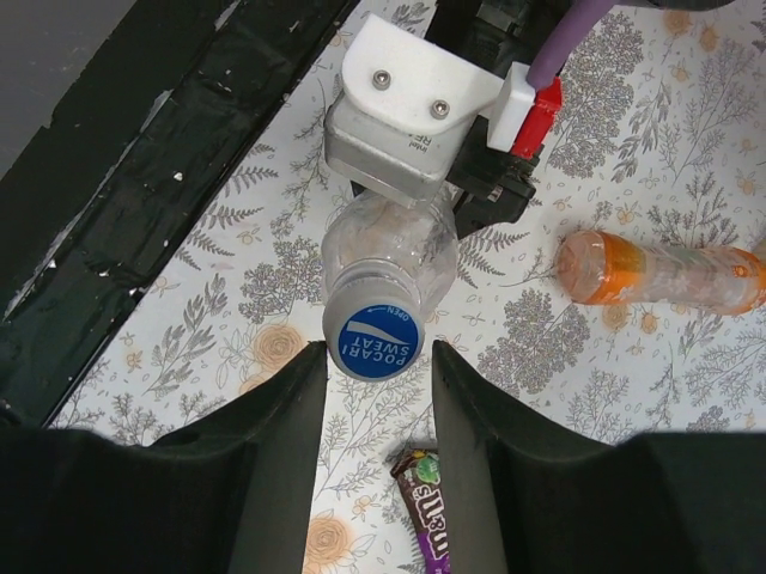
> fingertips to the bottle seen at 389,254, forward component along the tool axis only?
Approximately 4.0 centimetres.
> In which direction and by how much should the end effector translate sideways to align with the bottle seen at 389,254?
Right 0.3 centimetres.
